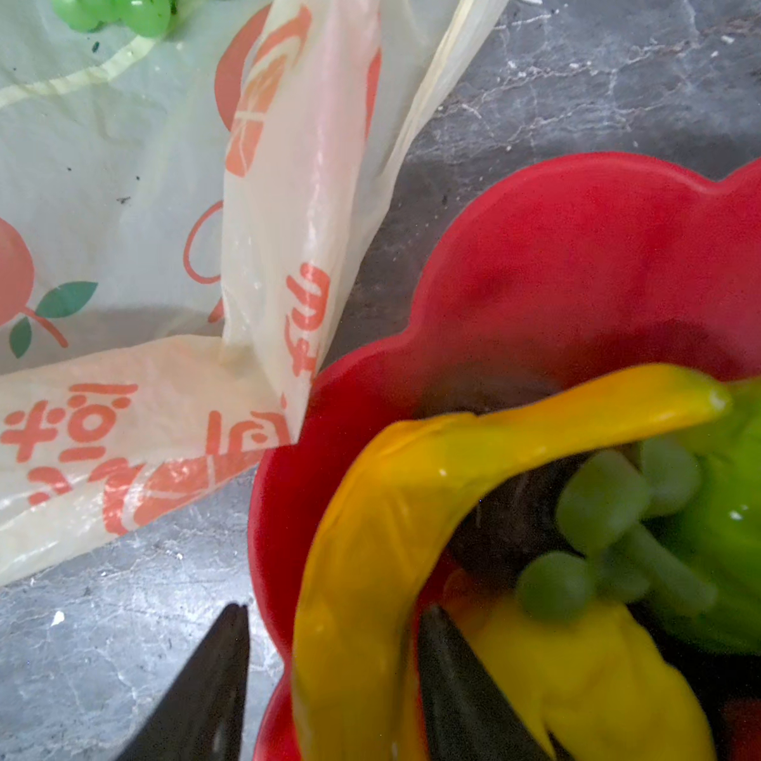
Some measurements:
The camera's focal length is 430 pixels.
If someone looks at a mirrored copy of this photo, which side, left or right, should they search for the bag at x=66, y=207?
right
Should the camera pan right to bring the bag at x=66, y=207 to the centre of the shot?
no
